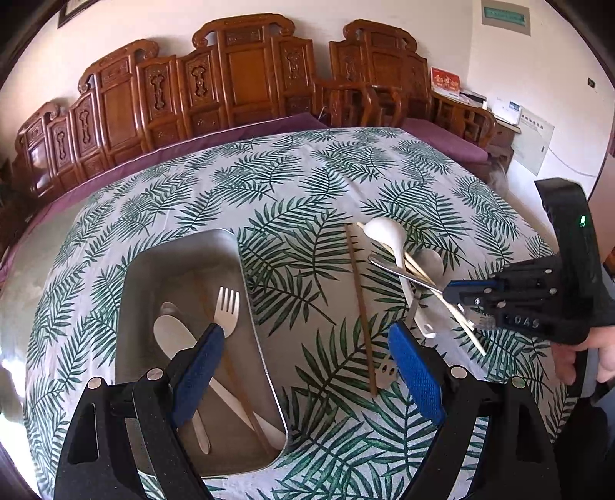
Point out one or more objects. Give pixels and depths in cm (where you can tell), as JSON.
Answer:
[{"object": "metal tray", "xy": [185, 269], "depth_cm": 23.8}, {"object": "glowing green indicator light", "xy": [583, 220]}]

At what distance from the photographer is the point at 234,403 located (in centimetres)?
16.1

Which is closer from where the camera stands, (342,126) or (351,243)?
(351,243)

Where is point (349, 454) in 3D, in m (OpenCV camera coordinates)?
(0.033, 0.148, 0.134)

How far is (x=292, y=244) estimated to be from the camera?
11.15 inches

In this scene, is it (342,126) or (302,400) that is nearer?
(302,400)

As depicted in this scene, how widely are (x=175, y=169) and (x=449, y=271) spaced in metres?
0.565

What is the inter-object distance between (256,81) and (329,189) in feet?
3.284

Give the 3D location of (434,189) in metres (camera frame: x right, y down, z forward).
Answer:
(0.236, -0.135, 0.380)

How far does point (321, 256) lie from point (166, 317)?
17.8 cm

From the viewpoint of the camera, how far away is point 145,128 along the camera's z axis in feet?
2.791

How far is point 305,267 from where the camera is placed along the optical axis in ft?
0.852

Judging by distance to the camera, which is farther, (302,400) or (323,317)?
(323,317)

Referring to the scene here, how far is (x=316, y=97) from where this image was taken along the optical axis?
1.004 meters

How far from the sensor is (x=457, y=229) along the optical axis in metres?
0.305

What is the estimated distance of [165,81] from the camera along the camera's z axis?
0.755 meters

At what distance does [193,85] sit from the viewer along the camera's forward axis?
82.6 centimetres

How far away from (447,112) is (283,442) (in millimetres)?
1679
